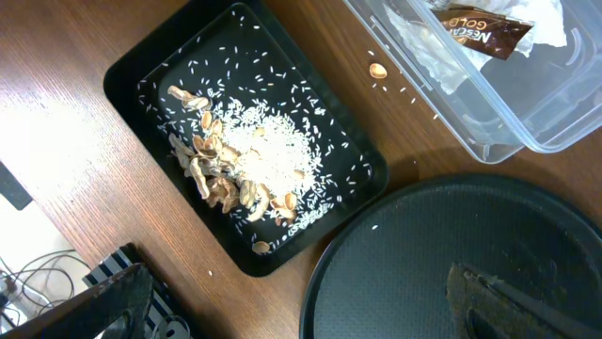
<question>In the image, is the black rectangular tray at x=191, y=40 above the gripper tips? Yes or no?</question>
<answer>Yes.</answer>
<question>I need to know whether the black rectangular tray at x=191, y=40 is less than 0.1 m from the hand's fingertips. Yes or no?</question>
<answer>No.</answer>
